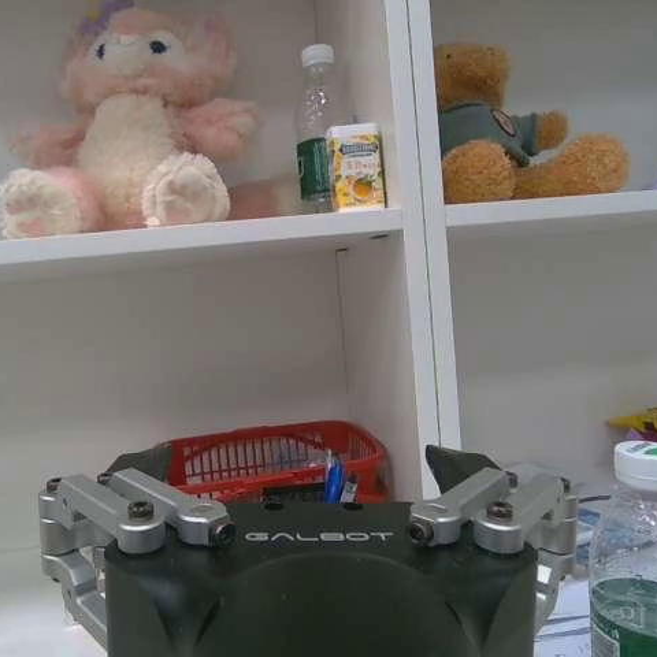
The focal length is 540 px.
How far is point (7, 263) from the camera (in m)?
0.411
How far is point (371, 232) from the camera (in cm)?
44.5
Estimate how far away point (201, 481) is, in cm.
66.4
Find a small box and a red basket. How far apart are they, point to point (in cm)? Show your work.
Small box: pixel (355, 144), depth ~ 46.7 cm
Red basket: pixel (240, 464), depth ~ 67.3 cm
Offset across the image ~ 34.9 cm
Depth offset = 67.3 - 46.7 = 20.6 cm
Distance = sqrt(offset across the image**2 + depth offset**2) = sqrt(34.9**2 + 20.6**2) = 40.5 cm
